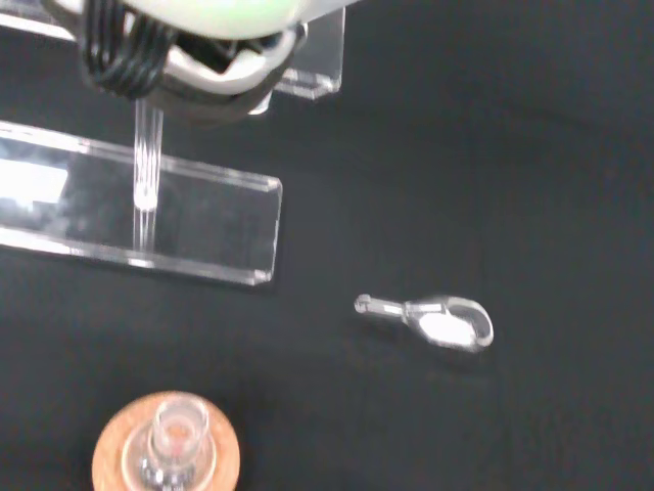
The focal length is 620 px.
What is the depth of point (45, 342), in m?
0.391
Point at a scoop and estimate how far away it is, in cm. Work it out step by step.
Position in the image: (435, 320)
Edge pixels: (355, 304), (492, 330)
Apparent span = sqrt((492 - 355)^2 + (330 - 304)^2) = 139 px
Physical span ≈ 10.7 cm
Depth = focal length * physical span / apparent span = 620 * 10.7 / 139 = 47.7 cm
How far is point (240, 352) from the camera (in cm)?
42.1
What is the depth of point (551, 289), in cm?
52.6
